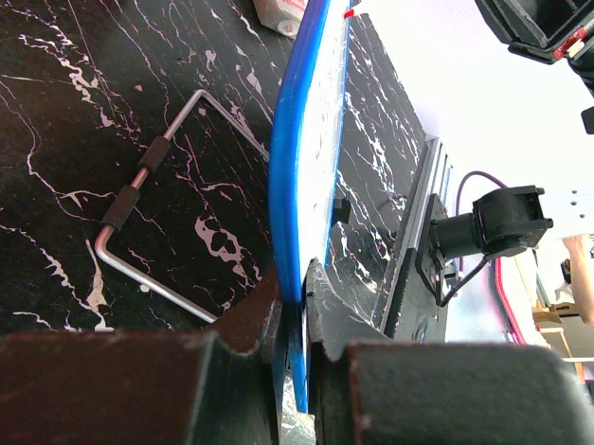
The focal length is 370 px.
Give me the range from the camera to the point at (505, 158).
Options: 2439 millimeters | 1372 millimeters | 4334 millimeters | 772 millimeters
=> 772 millimeters
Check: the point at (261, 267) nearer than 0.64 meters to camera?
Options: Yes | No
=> Yes
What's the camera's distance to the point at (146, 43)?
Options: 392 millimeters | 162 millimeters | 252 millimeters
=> 252 millimeters
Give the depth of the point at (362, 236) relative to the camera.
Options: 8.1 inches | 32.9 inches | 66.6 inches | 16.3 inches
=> 16.3 inches
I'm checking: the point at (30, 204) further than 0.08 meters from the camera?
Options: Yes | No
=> Yes
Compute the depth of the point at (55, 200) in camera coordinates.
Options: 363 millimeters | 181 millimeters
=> 181 millimeters
